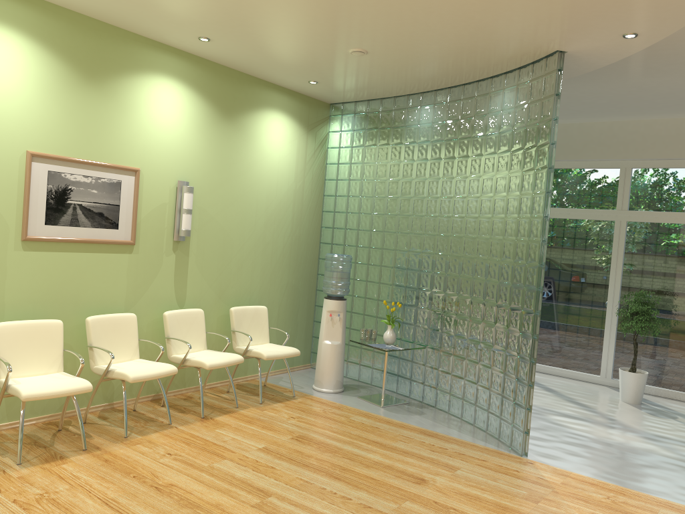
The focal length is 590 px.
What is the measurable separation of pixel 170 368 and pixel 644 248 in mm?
6100

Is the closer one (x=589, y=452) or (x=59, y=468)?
(x=59, y=468)

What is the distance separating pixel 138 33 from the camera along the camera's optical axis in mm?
5244

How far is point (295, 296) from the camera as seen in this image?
7.24m

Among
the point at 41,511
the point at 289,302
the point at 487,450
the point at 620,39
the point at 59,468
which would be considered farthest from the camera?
the point at 289,302

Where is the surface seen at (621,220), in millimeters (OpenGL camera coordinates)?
(3692, 482, -7841)

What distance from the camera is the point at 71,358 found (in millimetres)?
5022

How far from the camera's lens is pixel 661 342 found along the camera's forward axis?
755cm

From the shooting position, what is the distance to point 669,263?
7.51m

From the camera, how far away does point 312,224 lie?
739 cm

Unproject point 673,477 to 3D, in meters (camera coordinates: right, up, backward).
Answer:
(2.65, -1.76, -4.75)

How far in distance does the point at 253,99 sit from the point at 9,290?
10.3 ft

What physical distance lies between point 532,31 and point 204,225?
11.5 ft

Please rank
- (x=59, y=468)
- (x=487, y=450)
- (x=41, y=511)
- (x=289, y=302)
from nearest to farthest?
(x=41, y=511) → (x=59, y=468) → (x=487, y=450) → (x=289, y=302)

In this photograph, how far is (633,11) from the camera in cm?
393

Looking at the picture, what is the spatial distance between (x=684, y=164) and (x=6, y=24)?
7.44m

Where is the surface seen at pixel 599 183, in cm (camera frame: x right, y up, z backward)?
(348, 99, -803)

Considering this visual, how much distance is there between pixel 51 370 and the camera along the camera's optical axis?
4.58 metres

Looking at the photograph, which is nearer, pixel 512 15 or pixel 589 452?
pixel 512 15

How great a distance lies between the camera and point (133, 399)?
5531 millimetres

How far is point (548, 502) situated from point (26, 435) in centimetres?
388

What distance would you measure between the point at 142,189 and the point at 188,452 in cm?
240

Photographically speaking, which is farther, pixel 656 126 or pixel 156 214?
pixel 656 126
